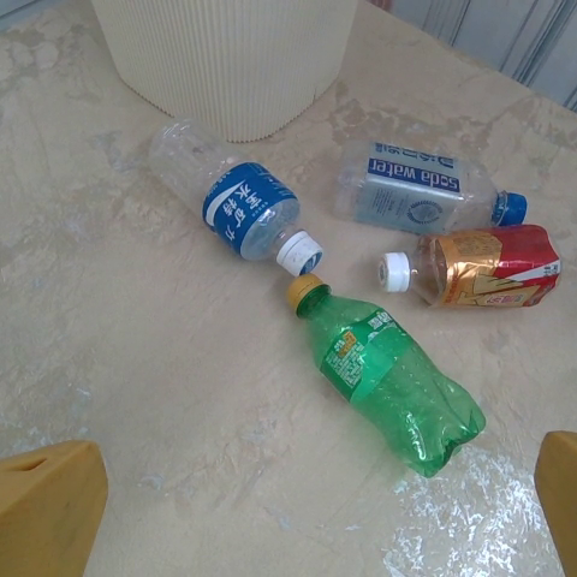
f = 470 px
Operator: Quick question: does the red-and-gold bottle at pixel [479, 267] need to move left to line up with the motionless gripper? (Y/N)
Robot: Y
Operator: Taking the blue-labelled bottle at pixel [233, 204] as the fixed target, in which direction, right or left, must the green bottle at pixel [396, 373] travel within the frame?
Robot: Left
Operator: On the screen, to get to the blue-labelled bottle at pixel [233, 204], which vertical direction does the bin at pixel [221, 60] need to take?
Robot: Down
Operator: Is the bin at pixel [221, 60] positioned on the right of my jaws? (Y/N)
Robot: N
Operator: In the image, should the green bottle at pixel [396, 373] move up or down to reach the blue-labelled bottle at pixel [233, 204]?
Robot: Up
Operator: Assess: does a 520 mm forward motion of the gripper take the fingertips past the blue-labelled bottle at pixel [233, 204]? (Y/N)
Robot: Y
Operator: The bin at pixel [221, 60] stays where it is. Does the red-and-gold bottle at pixel [479, 267] need to move up or down in the image to get there?
Robot: Up
Operator: If the camera-carrying gripper advances 400 mm, do the fingertips stop short of the point even with the green bottle at pixel [396, 373]? (Y/N)
Robot: N
